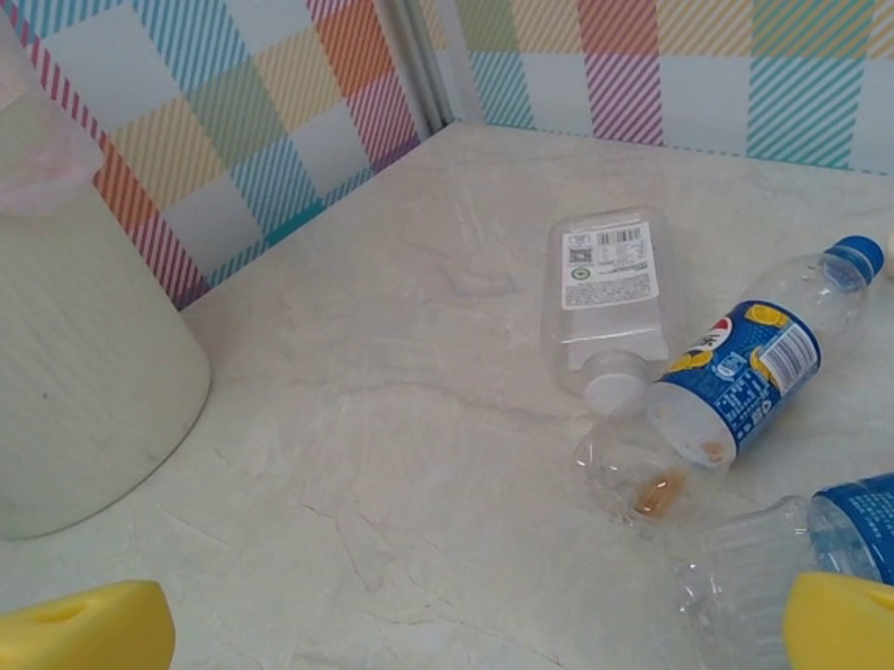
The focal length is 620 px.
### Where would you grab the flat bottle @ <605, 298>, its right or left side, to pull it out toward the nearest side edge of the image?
right

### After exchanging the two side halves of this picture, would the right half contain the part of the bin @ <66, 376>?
yes

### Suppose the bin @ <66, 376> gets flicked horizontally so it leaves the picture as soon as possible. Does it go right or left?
left

